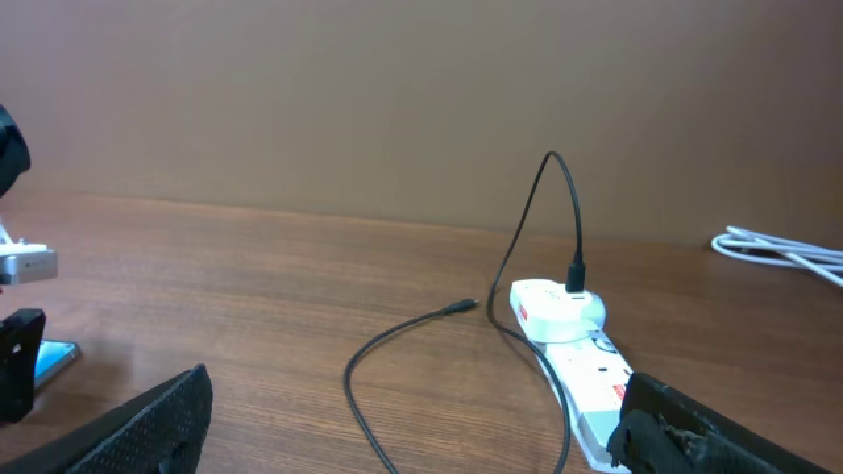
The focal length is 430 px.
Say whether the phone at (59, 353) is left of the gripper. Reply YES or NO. YES
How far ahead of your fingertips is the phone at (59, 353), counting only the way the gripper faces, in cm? 20.5 cm
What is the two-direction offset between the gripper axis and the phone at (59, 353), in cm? 29.9 cm to the left, 16.4 cm down
